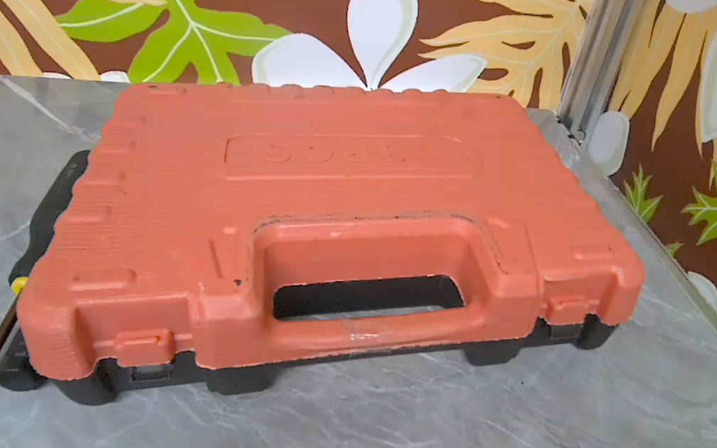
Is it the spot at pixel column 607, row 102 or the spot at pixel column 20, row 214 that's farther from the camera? the spot at pixel column 607, row 102
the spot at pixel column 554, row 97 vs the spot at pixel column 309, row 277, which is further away the spot at pixel column 554, row 97
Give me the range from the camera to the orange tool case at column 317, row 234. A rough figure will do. 22 centimeters
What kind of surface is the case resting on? A grey marble-patterned surface
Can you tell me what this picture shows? A closed plastic carrying case with an orange-red lid and a black base sits on a grey marbled surface, with a dark-handled object beside it and a colourful leaf and flower pattern behind.
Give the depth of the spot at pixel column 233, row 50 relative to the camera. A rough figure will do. 47 centimeters
